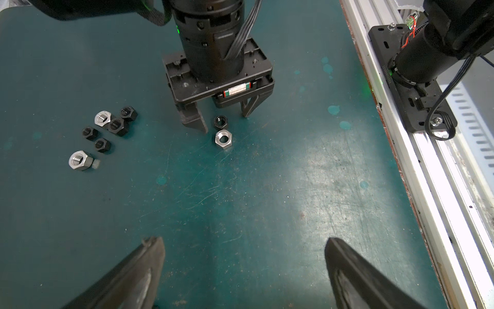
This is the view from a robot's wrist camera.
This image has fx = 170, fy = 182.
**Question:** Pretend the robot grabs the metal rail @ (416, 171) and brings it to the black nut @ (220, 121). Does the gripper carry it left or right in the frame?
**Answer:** left

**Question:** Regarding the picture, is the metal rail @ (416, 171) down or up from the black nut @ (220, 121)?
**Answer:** down

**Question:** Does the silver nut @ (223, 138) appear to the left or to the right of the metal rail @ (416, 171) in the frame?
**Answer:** left

